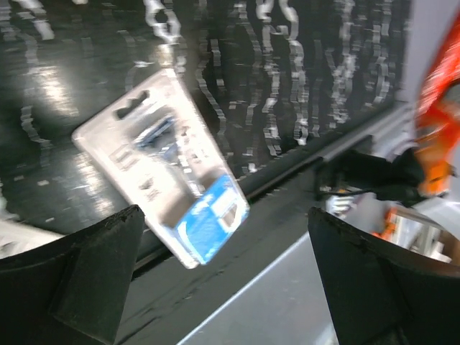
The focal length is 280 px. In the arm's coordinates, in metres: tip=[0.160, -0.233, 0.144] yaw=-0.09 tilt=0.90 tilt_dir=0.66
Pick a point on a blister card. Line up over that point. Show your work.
Blister card: pixel (151, 141)
Going straight down, the gripper lands at: (126, 163)
Error right in the picture ≈ 0.021 m
Error up in the picture ≈ 0.017 m
Picture right, in the arm's axes = (cos(yaw), sin(yaw)) = (cos(-0.09), sin(-0.09)) = (0.996, -0.090)
Picture up, in the arm's axes = (-sin(yaw), cos(yaw)) = (0.090, 0.996)
Move = error right · picture right + error up · picture up = 0.021 · (0.996, -0.090) + 0.017 · (0.090, 0.996) = (0.022, 0.015) m
Goal = tip + move = (0.160, -0.233) + (0.022, 0.015) = (0.182, -0.218) m
Length of the move = √(0.022² + 0.015²) = 0.027 m
Lined up already (within 0.02 m)? 0.027 ≥ 0.02, so no
